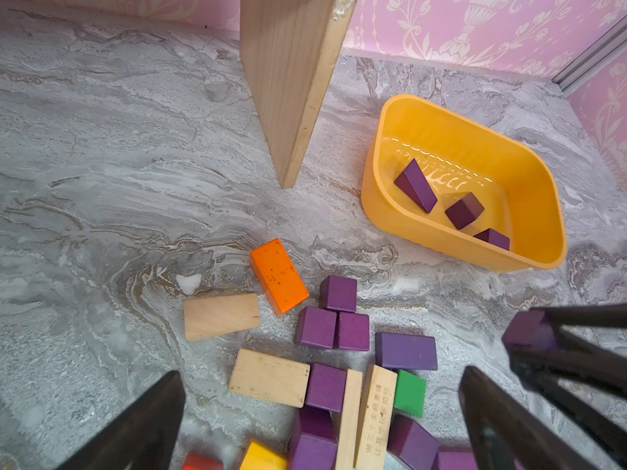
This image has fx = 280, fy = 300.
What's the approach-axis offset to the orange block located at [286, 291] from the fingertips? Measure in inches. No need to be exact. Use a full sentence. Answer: Depth-wise, along the approach, the orange block located at [286, 291] lies in front of the fingers by 5in.
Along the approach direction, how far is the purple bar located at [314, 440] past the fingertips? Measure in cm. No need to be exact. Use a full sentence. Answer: The purple bar located at [314, 440] lies ahead of the gripper tips, along the gripper axis, by 5cm.
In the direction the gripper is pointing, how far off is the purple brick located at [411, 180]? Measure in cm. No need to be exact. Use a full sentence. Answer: Along the tool axis, the purple brick located at [411, 180] sits beyond the tool tip by 27cm.
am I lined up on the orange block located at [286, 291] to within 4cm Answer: no
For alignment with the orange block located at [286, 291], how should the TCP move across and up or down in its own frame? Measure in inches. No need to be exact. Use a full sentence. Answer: In the gripper frame, pointing the fingers straight at the orange block located at [286, 291] calls for a shift of 1in to the left and 3in down.
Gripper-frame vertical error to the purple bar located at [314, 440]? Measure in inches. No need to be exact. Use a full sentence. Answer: The up/down move of the end effector in its own frame that lines it up with the purple bar located at [314, 440] is 6in down.
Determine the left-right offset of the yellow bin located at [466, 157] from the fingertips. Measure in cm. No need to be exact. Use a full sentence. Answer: With respect to the gripper tips, the lateral displacement of the yellow bin located at [466, 157] is 20cm to the right.
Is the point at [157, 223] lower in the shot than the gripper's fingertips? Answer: No.
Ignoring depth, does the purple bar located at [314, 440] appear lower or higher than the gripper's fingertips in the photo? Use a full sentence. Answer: In the photo, the purple bar located at [314, 440] appears lower than the gripper's fingertips.
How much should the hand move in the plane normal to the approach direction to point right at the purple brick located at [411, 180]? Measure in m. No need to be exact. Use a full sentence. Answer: To center the purple brick located at [411, 180] on the tool axis, the gripper moves 0.11m to the right and 0.03m down.
